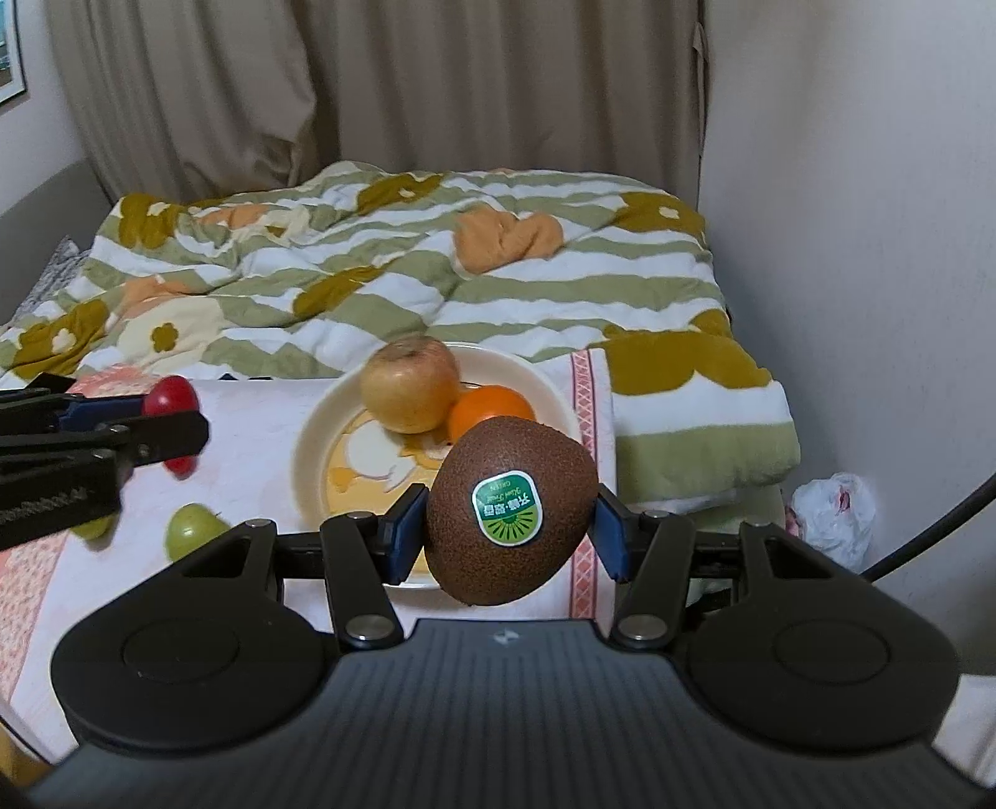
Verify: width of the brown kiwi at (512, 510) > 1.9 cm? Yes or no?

Yes.

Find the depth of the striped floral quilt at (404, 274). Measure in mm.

771

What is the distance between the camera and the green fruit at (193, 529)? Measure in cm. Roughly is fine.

24

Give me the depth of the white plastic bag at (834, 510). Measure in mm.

526

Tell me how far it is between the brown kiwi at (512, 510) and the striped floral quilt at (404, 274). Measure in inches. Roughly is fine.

28

